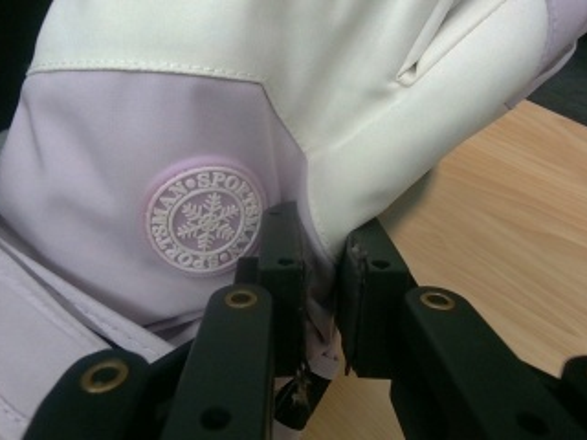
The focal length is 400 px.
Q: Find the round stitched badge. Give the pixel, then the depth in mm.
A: <204, 220>, 88 millimeters
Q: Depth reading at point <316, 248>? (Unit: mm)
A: 93
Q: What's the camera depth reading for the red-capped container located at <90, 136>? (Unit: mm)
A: red-capped container not visible
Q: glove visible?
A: yes
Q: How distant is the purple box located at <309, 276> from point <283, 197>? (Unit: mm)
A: no purple box in view
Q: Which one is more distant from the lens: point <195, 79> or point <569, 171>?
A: point <569, 171>
